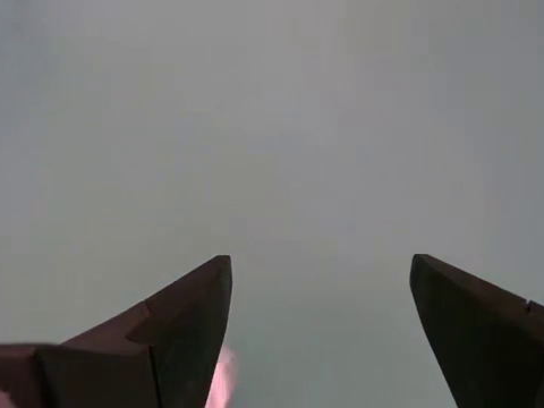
Estimate the distance that separates the point at x=86, y=246 and the point at x=33, y=96. Measure in cm.
10.0 cm
Quick one: the point at x=128, y=326 or the point at x=525, y=205, which is farther out from the camera?
the point at x=525, y=205
How far would I have to move to get from the point at x=256, y=329 to the point at x=283, y=124 in a straight line (cm)?
11.6 cm
depth from camera for the point at x=475, y=47
Measure in cm.
22.1 cm
